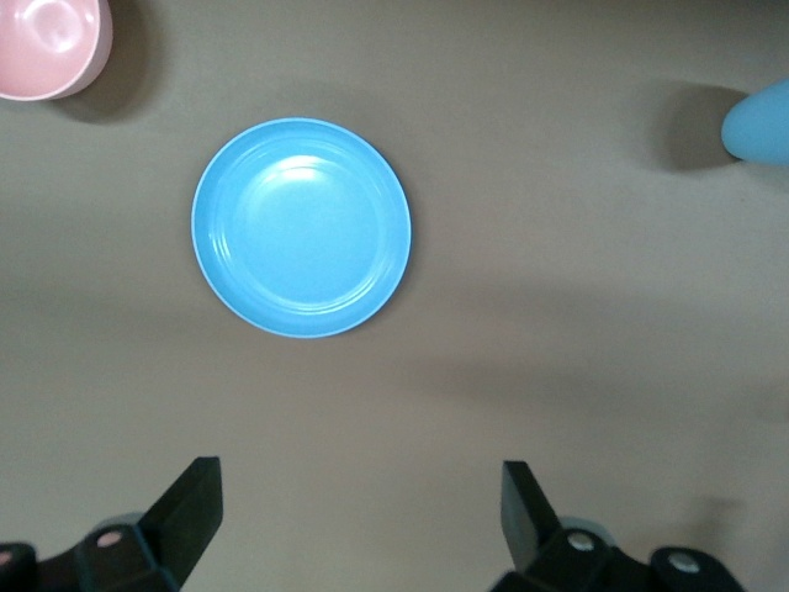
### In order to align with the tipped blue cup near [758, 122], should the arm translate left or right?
right

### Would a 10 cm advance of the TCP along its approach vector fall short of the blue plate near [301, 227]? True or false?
true

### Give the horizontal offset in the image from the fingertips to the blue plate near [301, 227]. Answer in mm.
left by 77 mm

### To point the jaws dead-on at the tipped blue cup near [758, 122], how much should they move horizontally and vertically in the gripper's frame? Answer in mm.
right by 309 mm; up by 176 mm

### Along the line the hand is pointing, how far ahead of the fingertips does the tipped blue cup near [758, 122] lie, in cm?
24.3 cm

